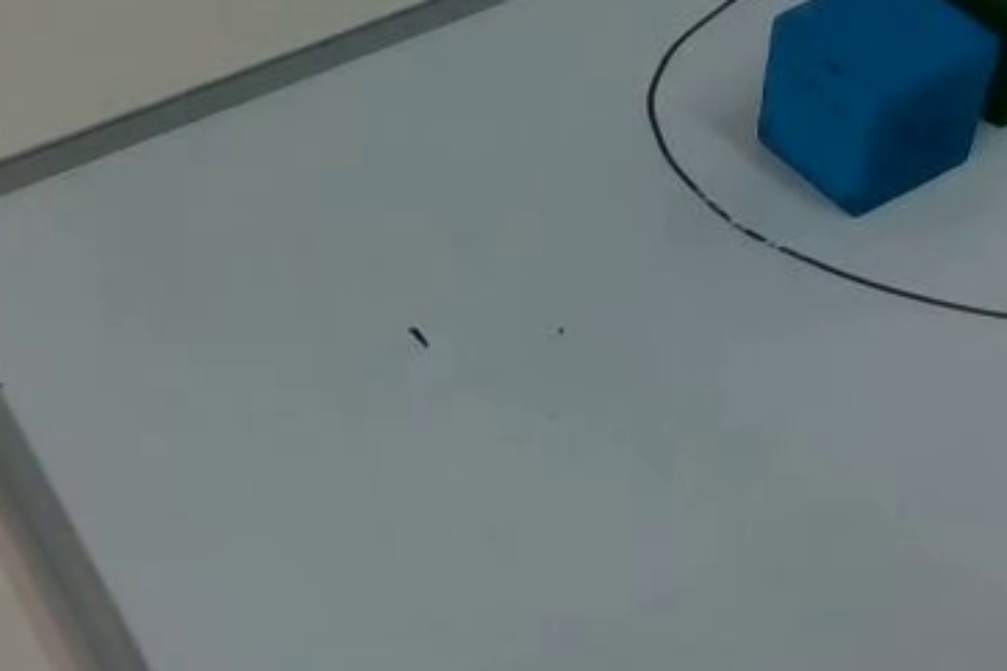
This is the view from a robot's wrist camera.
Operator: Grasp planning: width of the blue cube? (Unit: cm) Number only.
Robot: 7.7
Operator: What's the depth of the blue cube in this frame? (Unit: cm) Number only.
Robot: 51.8
